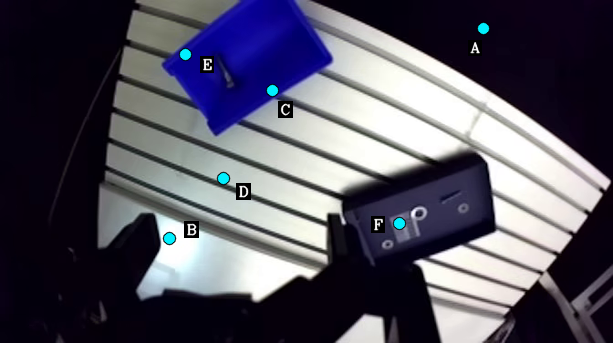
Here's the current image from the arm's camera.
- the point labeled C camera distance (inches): 13.8
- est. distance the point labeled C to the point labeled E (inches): 4.0
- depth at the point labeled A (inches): 46.1
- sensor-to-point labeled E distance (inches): 13.2
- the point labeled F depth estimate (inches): 19.4
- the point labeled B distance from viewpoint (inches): 20.6
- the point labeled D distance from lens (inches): 18.9
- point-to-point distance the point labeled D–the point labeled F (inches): 10.2
